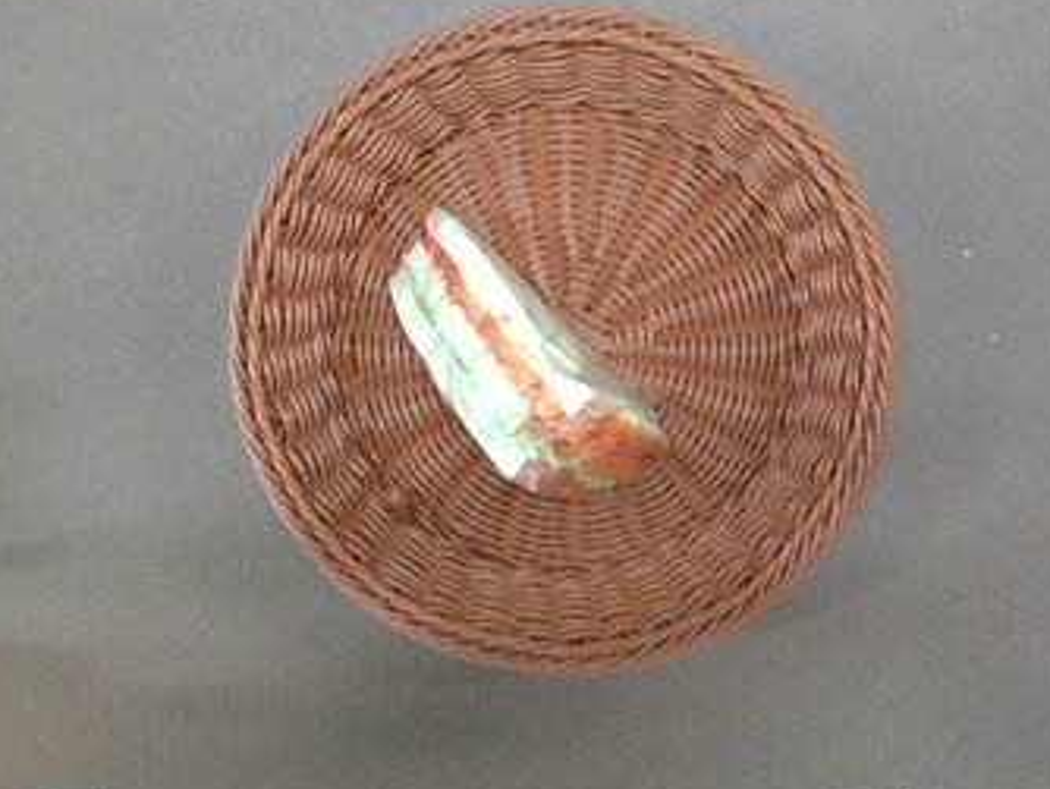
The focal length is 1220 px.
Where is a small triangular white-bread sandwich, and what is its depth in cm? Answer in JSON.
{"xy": [520, 359], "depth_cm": 48.0}
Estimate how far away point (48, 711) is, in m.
0.620
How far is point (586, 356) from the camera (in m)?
0.493
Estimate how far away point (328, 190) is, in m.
0.541
